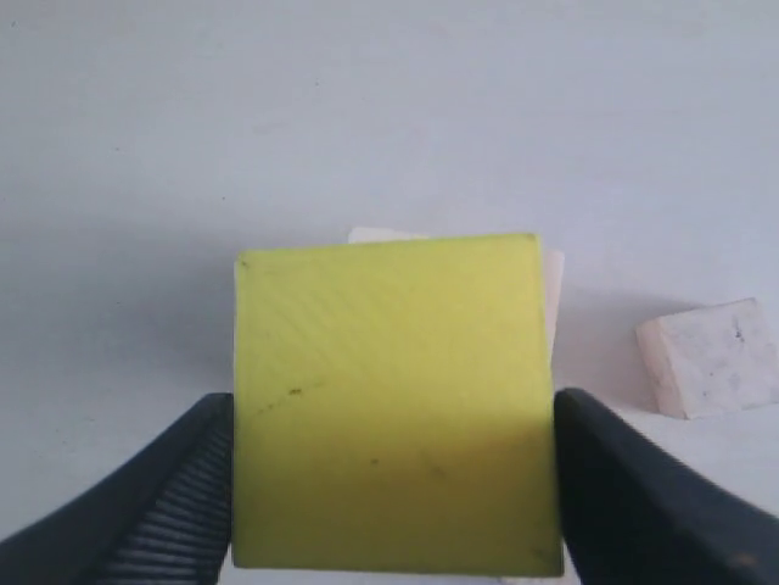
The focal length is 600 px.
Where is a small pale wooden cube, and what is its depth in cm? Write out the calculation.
Pixel: (710, 358)
Edge pixels: (700, 308), (721, 412)
Span in pixels = √((721 − 700)² + (412 − 308)²) = 106 px
Actual span ≈ 3.9 cm
Depth = focal length × actual span ÷ span in pixels = 600 × 3.9 ÷ 106 = 22.1 cm
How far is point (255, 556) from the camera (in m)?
0.107
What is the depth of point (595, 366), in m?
0.274
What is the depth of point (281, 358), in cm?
11.3
